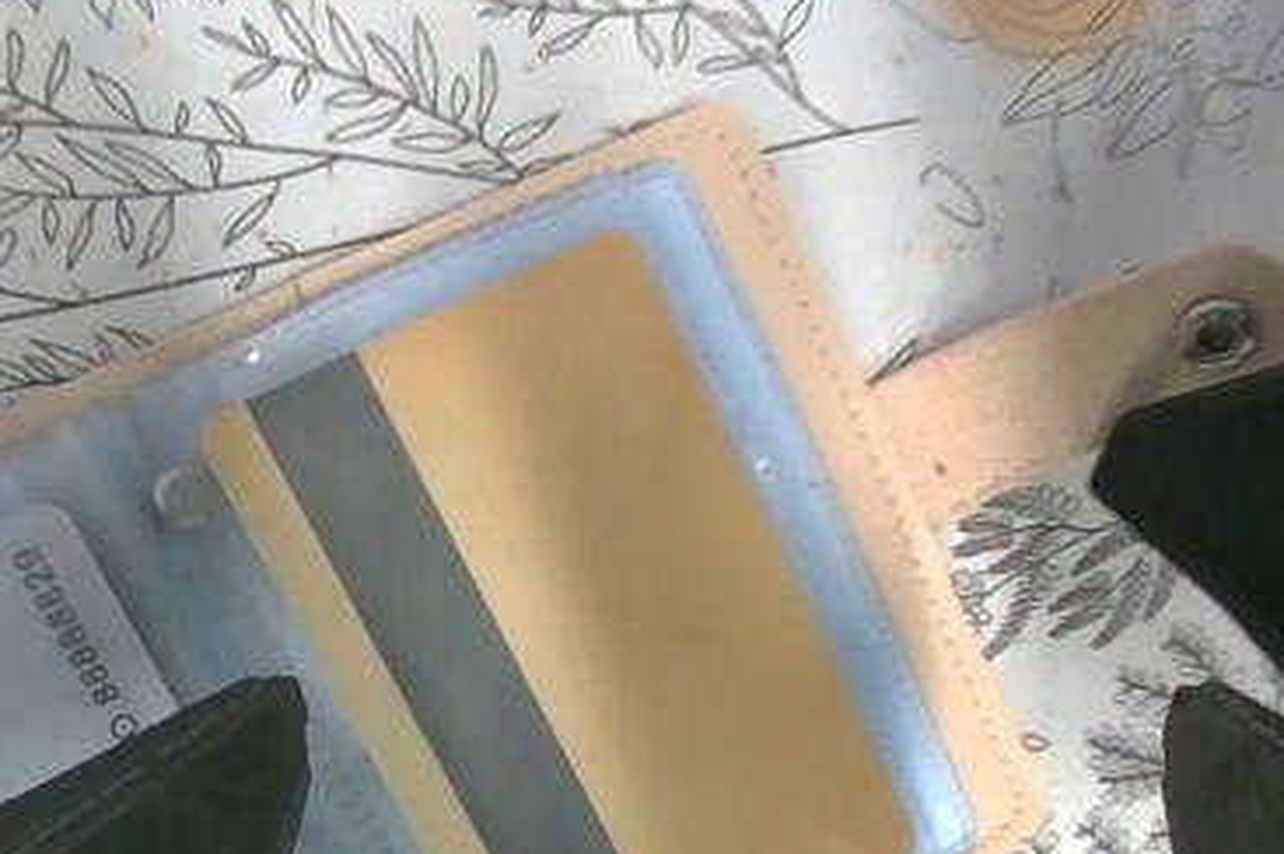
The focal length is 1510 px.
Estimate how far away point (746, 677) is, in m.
0.18
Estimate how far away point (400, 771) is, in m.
0.16
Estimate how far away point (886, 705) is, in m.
0.19
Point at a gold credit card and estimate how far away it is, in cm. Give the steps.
Position in the image: (488, 484)
Opposite edges: (379, 768), (789, 554)
Apparent size = sqrt((789 - 379)^2 + (768 - 554)^2) = 462 px
Actual size: about 5.4 cm
Distance = focal length * actual size / apparent size = 1510 * 5.4 / 462 = 17.6 cm
